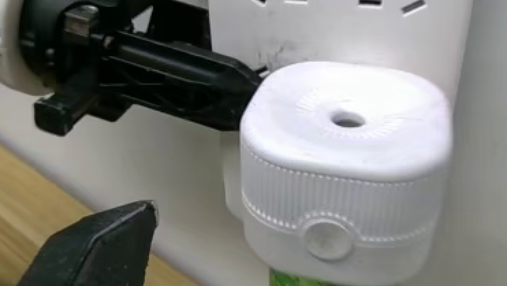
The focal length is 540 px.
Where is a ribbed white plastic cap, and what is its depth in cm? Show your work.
Location: (346, 143)
Opposite edges: (241, 161), (443, 186)
Apparent span = sqrt((443 - 241)**2 + (186 - 161)**2) = 204 px
True span ~ 5.0 cm
Depth = focal length * true span / apparent span = 540 * 5.0 / 204 = 13.2 cm
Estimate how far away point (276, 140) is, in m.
0.127
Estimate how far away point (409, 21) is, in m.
0.157
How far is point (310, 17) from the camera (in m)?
0.167
